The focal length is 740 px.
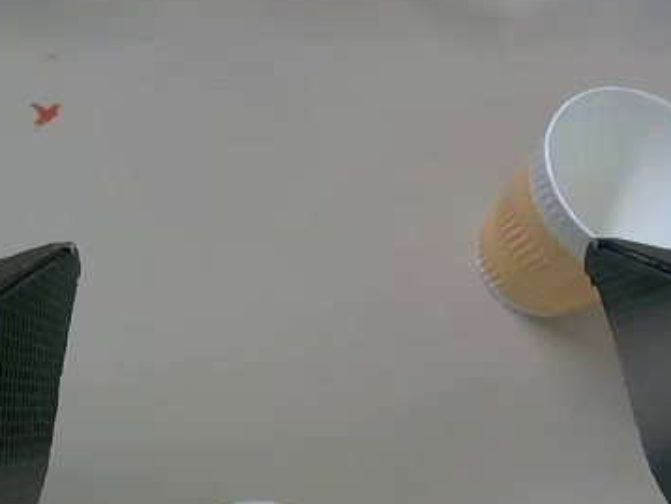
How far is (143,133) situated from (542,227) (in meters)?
0.17

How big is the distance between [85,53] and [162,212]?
0.284ft

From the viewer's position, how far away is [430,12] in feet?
1.27

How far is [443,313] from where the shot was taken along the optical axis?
32.7 centimetres

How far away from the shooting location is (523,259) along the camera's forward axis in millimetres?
307

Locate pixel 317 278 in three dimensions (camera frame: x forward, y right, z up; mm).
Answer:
(317, -8, -11)

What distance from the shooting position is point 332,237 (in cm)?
32.6

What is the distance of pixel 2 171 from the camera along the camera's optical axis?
0.966ft

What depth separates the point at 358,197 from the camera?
336 millimetres

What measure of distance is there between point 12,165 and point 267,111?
11.6 cm

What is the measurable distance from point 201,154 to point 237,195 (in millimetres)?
25

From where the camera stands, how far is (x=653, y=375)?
92 mm

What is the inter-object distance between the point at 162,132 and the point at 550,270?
0.17 m

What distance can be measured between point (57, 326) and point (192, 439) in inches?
7.72

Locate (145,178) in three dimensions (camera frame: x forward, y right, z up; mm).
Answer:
(311, -82, 31)

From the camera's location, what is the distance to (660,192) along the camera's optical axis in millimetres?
304

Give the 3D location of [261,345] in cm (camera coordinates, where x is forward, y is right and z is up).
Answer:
(30.0, -3.0, -3.7)

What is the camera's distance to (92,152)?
1.011 ft

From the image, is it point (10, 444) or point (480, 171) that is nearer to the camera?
point (10, 444)

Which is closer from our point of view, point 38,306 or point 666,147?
point 38,306
